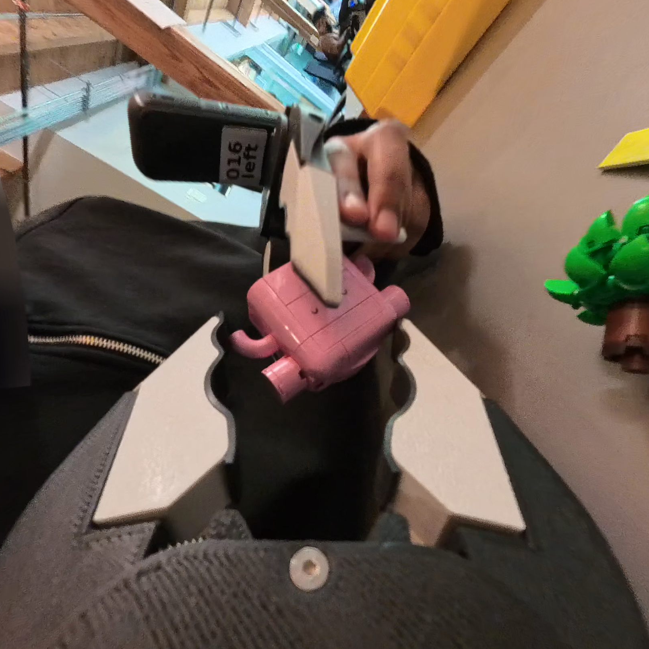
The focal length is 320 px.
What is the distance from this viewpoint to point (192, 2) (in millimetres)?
4836

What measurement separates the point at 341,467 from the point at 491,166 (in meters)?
0.226

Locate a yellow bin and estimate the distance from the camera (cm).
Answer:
[422, 37], 36.8 cm

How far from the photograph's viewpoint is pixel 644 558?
0.087m

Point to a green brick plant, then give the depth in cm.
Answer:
(644, 276), 8.4 cm

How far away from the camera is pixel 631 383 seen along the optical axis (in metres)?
0.110

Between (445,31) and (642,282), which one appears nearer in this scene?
(642,282)

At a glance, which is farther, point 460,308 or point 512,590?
point 460,308

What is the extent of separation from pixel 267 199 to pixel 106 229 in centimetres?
15.8

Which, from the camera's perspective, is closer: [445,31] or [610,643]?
[610,643]

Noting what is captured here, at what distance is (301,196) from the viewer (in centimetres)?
13.4

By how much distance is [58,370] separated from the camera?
0.174m

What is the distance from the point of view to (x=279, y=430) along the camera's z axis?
0.619ft

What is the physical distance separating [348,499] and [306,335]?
0.107m

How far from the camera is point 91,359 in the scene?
0.183m

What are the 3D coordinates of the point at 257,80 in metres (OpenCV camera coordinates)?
(-1.014, -3.536, 4.969)

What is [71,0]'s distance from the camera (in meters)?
1.464

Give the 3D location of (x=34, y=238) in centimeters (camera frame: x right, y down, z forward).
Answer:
(-22.2, -6.4, 24.2)

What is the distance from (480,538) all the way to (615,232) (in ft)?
0.305
